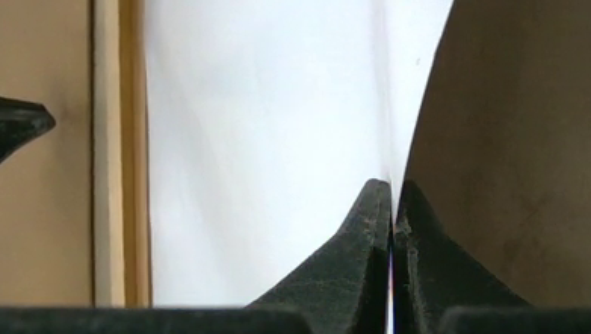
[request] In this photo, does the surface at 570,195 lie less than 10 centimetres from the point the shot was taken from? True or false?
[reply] False
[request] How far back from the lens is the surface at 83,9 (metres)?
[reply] Roughly 0.434 metres.
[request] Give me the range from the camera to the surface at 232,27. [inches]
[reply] Approximately 12.9 inches.
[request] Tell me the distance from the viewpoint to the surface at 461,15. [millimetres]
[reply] It's about 236 millimetres away.
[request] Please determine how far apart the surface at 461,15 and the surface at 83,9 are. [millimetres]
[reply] Somewhere around 280 millimetres.
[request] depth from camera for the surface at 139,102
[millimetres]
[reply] Its depth is about 386 millimetres.
